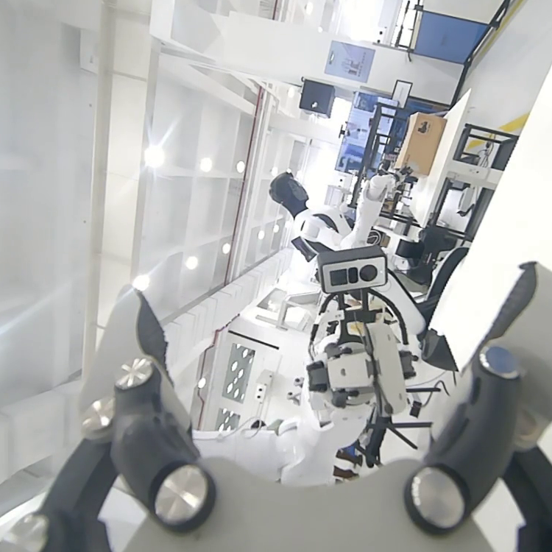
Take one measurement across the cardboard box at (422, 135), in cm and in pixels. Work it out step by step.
Physical span ≈ 27.5 cm
Edges: (412, 170), (429, 114)
Span in the image = √((429 − 412)² + (170 − 114)²) = 59 px
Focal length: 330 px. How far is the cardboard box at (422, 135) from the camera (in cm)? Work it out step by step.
Depth = focal length × physical span / span in the image = 330 × 27.5 / 59 = 153.8 cm
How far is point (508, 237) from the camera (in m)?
0.472
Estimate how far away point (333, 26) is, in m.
5.484
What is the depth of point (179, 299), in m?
5.628
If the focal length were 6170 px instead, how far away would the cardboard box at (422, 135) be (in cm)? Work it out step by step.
Depth = focal length × physical span / span in the image = 6170 × 27.5 / 59 = 2875.8 cm
